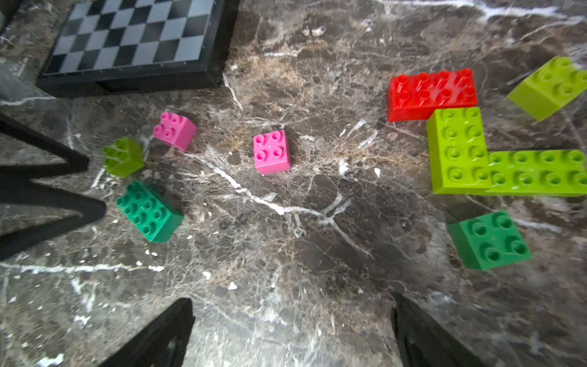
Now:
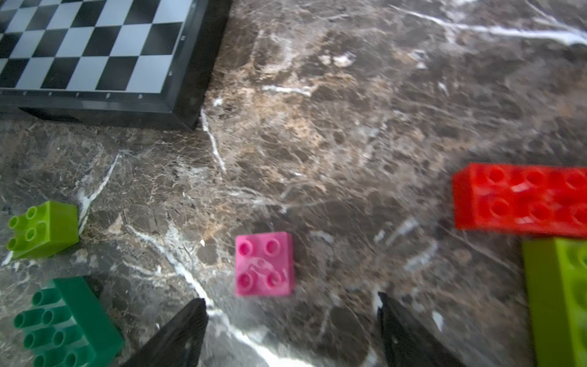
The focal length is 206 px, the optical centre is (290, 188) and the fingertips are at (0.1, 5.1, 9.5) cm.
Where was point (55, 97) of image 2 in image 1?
[124, 71]
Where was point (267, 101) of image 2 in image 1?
[268, 62]
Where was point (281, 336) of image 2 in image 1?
[284, 196]
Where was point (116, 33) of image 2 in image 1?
[162, 25]
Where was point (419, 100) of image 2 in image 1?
[367, 51]
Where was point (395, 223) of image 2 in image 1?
[352, 124]
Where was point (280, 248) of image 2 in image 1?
[281, 136]
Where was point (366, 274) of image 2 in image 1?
[335, 154]
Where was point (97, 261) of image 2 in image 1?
[159, 174]
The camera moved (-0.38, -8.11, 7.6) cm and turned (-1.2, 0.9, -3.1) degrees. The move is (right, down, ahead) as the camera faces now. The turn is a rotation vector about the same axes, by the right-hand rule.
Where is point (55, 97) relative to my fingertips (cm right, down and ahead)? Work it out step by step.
In image 1: (124, 71)
Lens distortion: small
Corrected for the turn = (124, 71) rotated by (1.2, -0.9, 3.1) degrees = (123, 54)
Shift in x = 123 - 55 = 68 px
Pixels from centre = 123 - 290 = -167 px
Depth = (focal length · move right - pixels from centre · move ahead) / shift = (206 · (-0.38) - (-167) · 7.6) / 68 = (-78.28 - (-1269.2)) / 68 = 1190.92 / 68 = 17.5 cm
Right of the camera ≈ -20.0 cm
Down from the camera ≈ -7.3 cm
From the fingertips = (right, down, depth) - fingertips = (-20.0, -7.3, 17.5) - (0.1, 5.1, 9.5) = (-20.1, -12.4, 8.0) cm
If I closed now, would that point be between the fingertips? no
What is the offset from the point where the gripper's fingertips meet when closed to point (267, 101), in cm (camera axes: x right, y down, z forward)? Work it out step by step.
In image 1: (268, 62)
Lens distortion: small, but non-square pixels can throw off triangulation
Depth ≈ 17.0 cm
Right of the camera ≈ -1.9 cm
Down from the camera ≈ -6.8 cm
From the fingertips = (right, down, depth) - fingertips = (-1.9, -6.8, 17.0) - (0.1, 5.1, 9.5) = (-2.0, -11.9, 7.5) cm
If I closed now, would that point be between the fingertips? no
